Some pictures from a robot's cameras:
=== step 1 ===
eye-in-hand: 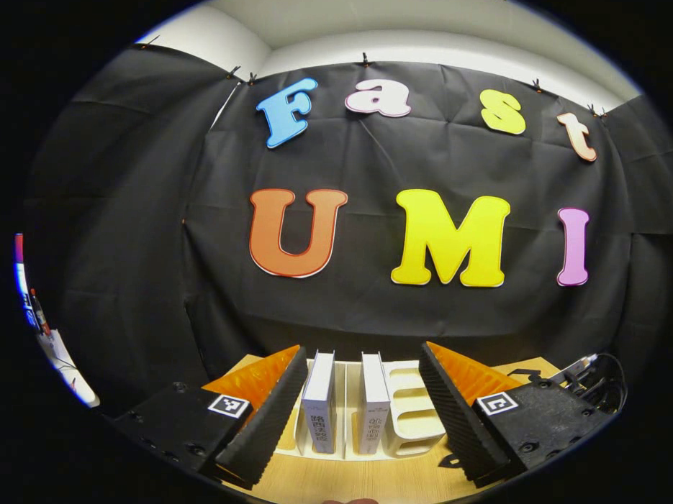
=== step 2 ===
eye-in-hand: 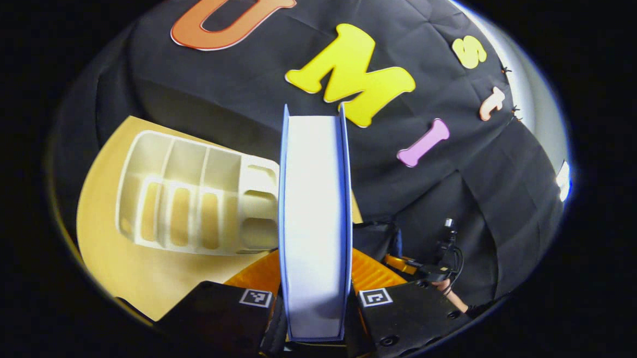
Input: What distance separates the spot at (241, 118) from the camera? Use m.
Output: 0.468 metres
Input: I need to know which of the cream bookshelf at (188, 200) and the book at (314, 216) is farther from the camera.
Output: the cream bookshelf
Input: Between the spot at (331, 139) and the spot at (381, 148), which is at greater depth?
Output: the spot at (381, 148)
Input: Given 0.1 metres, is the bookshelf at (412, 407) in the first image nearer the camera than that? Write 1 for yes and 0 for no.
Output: 0
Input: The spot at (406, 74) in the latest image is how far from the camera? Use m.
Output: 0.408 metres
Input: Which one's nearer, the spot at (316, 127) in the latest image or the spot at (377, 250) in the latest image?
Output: the spot at (316, 127) in the latest image
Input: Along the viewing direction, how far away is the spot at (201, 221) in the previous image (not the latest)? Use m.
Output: 0.607 metres
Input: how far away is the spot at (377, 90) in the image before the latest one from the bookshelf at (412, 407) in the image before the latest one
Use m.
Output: 1.007 metres
